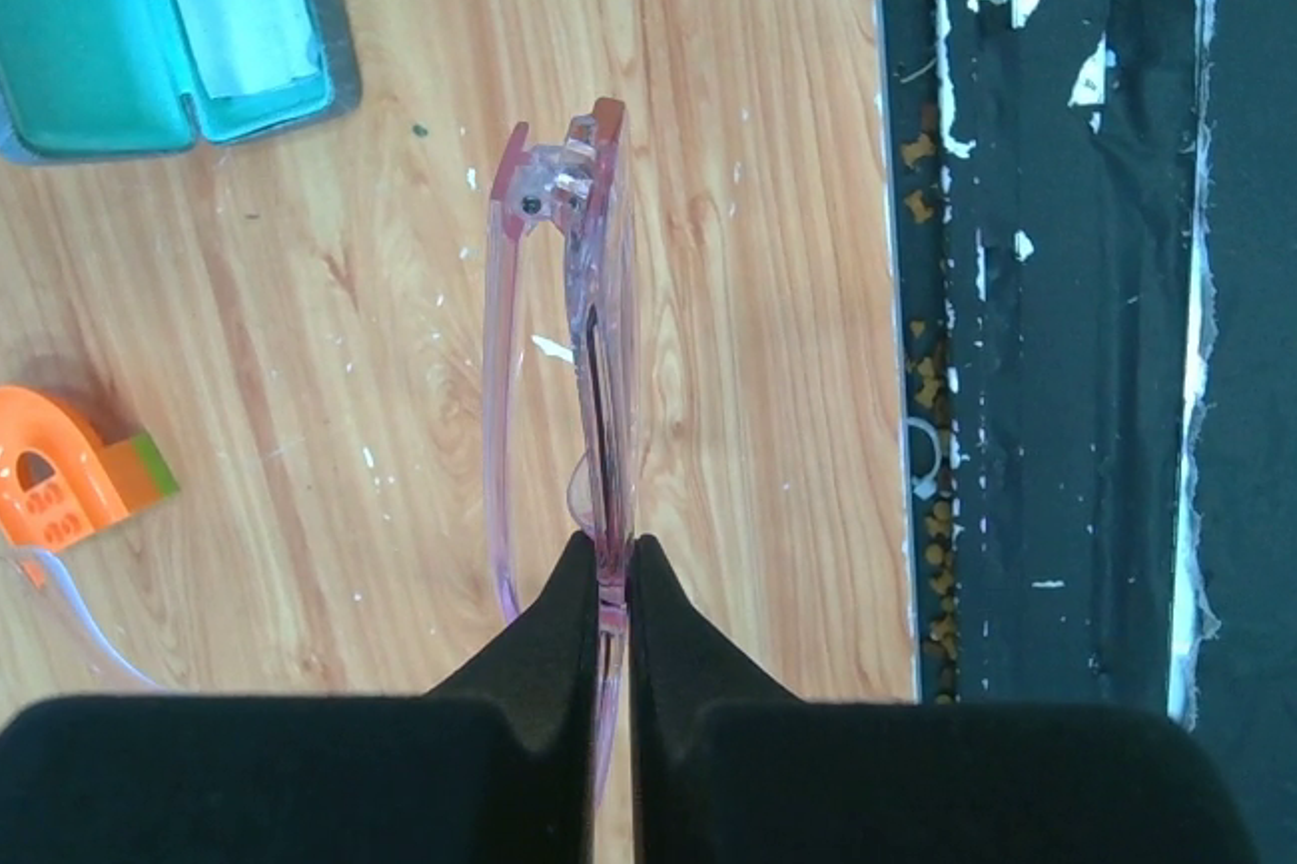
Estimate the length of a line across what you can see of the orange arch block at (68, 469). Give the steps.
True span ≈ 7.0 cm
Edges: (29, 389), (98, 529)
Span in pixels = √((98 - 29)² + (529 - 389)²) = 156 px
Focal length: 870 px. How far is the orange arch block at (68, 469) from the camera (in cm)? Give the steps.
Depth = focal length × true span / span in pixels = 870 × 7.0 / 156 = 39.0 cm
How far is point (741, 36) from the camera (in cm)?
25.1
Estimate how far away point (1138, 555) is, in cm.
25.3
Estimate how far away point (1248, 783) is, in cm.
25.9
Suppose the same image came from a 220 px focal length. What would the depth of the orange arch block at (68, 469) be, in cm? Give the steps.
Depth = focal length × true span / span in pixels = 220 × 7.0 / 156 = 9.9 cm
